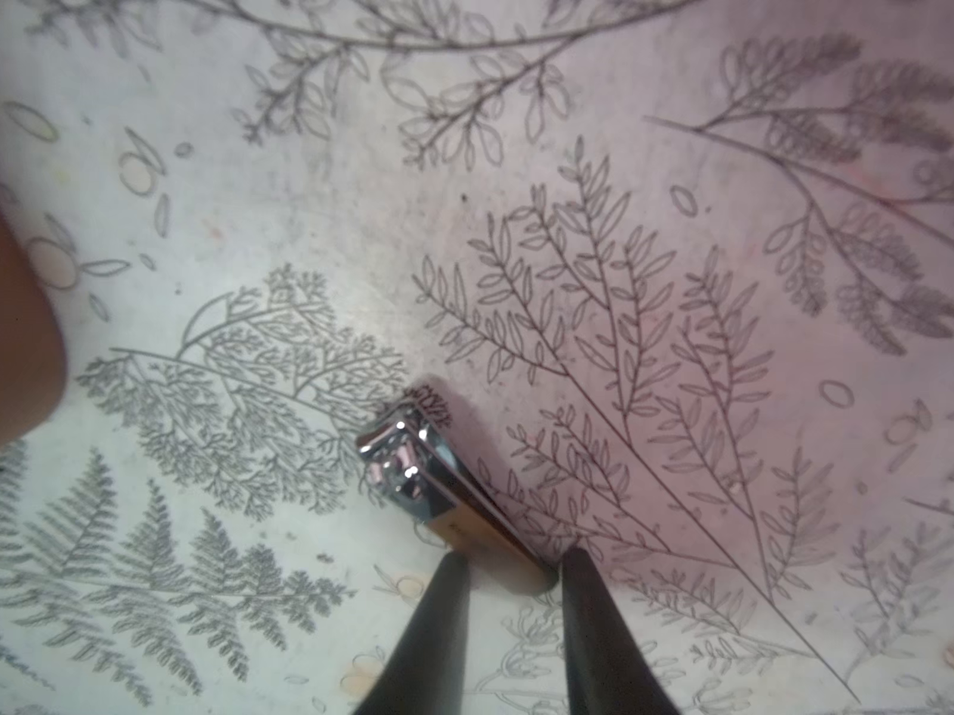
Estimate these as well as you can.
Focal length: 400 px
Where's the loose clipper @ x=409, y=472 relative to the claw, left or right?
left
